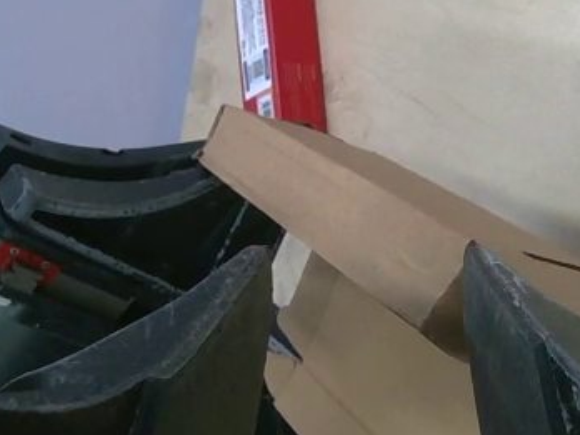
the spot at pixel (399, 384) depth from viewpoint (inches): 10.5
the spot at pixel (202, 75) to the spot at pixel (382, 325) dist (inches): 16.8
measured depth of the spot at pixel (202, 75) (inches): 25.4
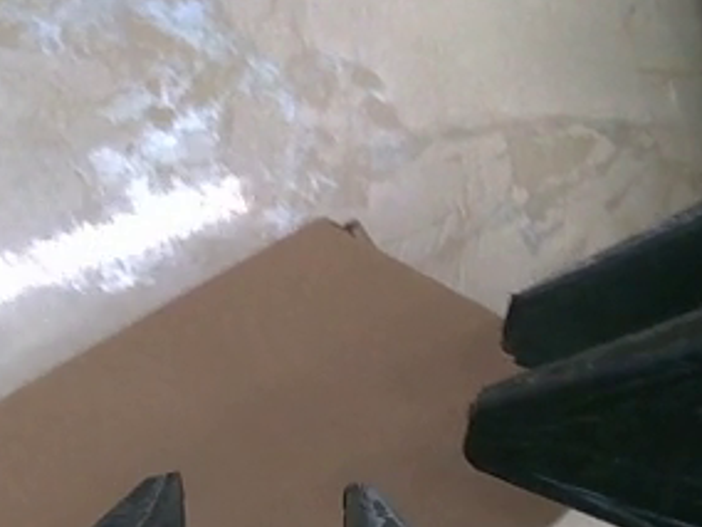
the spot at pixel (695, 157) depth from viewpoint (inches): 14.9
the spot at pixel (337, 362) to the spot at pixel (40, 377) dist (inches): 2.7
measured depth of the spot at pixel (525, 248) (inches): 12.9
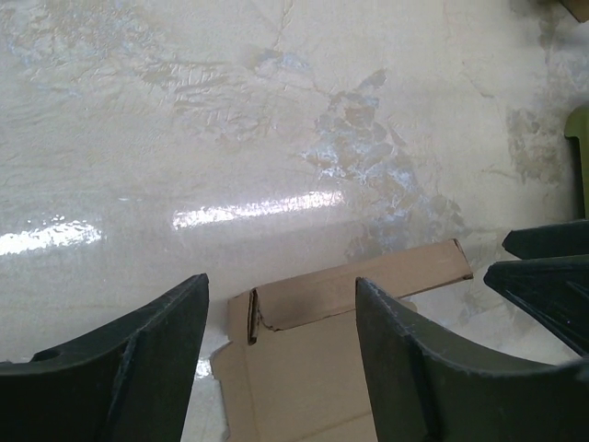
the spot at pixel (365, 409) depth from viewpoint (inches): 10.8
the spot at pixel (152, 33) to the spot at pixel (71, 139) dist (inches): 3.7
measured depth of the spot at pixel (464, 384) (inches): 2.1
